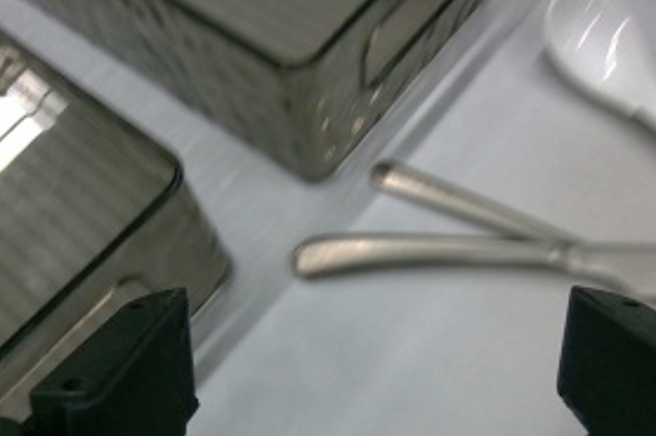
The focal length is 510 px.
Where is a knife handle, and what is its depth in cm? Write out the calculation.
Pixel: (331, 253)
Endpoints: (295, 257), (564, 247)
Apparent size = sqrt((564 - 295)^2 + (257 - 247)^2) = 269 px
Actual size ≈ 11.4 cm
Depth = focal length * actual size / apparent size = 510 * 11.4 / 269 = 21.6 cm
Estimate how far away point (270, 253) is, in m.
0.226
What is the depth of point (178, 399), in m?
0.089
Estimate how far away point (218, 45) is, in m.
0.179
